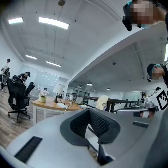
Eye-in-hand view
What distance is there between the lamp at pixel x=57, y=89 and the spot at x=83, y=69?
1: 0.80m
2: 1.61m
2
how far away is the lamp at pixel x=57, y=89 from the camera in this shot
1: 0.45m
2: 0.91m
2
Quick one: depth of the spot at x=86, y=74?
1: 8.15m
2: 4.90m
2
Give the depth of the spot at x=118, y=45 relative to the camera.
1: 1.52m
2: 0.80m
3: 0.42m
2
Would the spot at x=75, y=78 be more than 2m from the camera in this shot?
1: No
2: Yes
2
